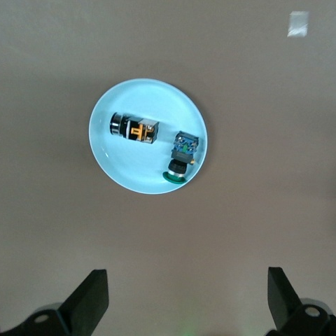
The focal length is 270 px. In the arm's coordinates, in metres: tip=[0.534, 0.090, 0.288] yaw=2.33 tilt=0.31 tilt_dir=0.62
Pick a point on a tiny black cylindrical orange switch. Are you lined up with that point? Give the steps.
Tiny black cylindrical orange switch: at (134, 129)
Spot straight below the gripper: (207, 142)
Gap right in the image ≈ -0.105 m
Gap up in the image ≈ 0.026 m
Image right, in the arm's axes = (cos(yaw), sin(yaw)) = (cos(2.33), sin(2.33)) = (-0.688, 0.725)
Image up, in the arm's axes = (-sin(yaw), cos(yaw)) = (-0.725, -0.688)
Move = gap right * image right + gap up * image up = -0.105 * (-0.688, 0.725) + 0.026 * (-0.725, -0.688) = (0.053, -0.094) m
Target = tip + move = (0.534, 0.090) + (0.053, -0.094) = (0.587, -0.004) m
Distance to move = sqrt(0.053^2 + (-0.094)^2) = 0.108 m
Lined up (within 0.02 m)? 0.108 >= 0.02, so no
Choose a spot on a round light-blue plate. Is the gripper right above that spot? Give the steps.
Round light-blue plate: at (120, 171)
Spot straight below the gripper: (207, 142)
Gap right in the image ≈ -0.146 m
Gap up in the image ≈ -0.053 m
Image right, in the arm's axes = (cos(yaw), sin(yaw)) = (cos(2.33), sin(2.33)) = (-0.688, 0.725)
Image up, in the arm's axes = (-sin(yaw), cos(yaw)) = (-0.725, -0.688)
Move = gap right * image right + gap up * image up = -0.146 * (-0.688, 0.725) + (-0.053) * (-0.725, -0.688) = (0.139, -0.069) m
Target = tip + move = (0.534, 0.090) + (0.139, -0.069) = (0.673, 0.021) m
Distance to move = sqrt(0.139^2 + (-0.069)^2) = 0.155 m
Lined up (within 0.02 m)? 0.155 >= 0.02, so no
